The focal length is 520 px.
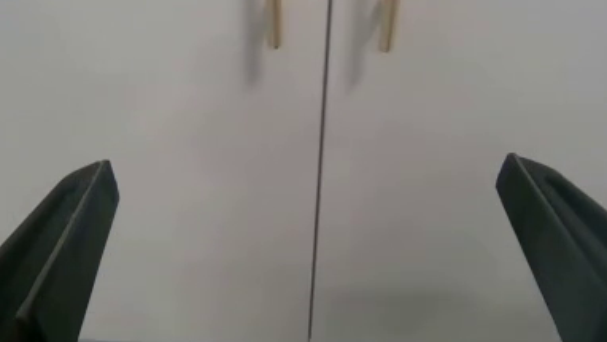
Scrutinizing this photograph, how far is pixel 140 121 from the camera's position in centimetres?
47.3

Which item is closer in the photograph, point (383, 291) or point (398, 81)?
point (398, 81)

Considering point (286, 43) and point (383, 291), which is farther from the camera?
point (383, 291)

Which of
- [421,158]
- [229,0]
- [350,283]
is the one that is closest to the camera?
[229,0]

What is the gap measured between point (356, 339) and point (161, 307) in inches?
10.64

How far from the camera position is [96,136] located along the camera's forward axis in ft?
1.586

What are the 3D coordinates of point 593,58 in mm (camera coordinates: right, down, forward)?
(233, -90, 432)

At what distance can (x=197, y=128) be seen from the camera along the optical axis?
47.9 cm

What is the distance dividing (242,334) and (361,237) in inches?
9.83

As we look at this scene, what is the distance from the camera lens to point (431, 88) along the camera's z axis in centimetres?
45.1

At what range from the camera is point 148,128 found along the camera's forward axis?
0.478m

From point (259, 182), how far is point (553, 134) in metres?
0.276

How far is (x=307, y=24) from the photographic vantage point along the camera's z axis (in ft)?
1.363

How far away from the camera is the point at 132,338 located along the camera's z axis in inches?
28.06

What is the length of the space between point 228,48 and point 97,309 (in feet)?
1.415

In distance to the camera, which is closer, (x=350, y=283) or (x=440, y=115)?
(x=440, y=115)

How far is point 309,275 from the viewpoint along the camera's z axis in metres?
0.619

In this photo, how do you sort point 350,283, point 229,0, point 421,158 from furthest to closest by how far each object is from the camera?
point 350,283 > point 421,158 > point 229,0

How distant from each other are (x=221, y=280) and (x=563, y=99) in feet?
1.353

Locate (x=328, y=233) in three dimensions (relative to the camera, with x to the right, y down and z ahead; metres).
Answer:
(0.027, 0.069, 0.571)

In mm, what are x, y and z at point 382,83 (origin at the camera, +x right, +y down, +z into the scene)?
(66, -74, 448)

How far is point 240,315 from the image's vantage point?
67.3 cm

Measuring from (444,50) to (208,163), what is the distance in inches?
9.33
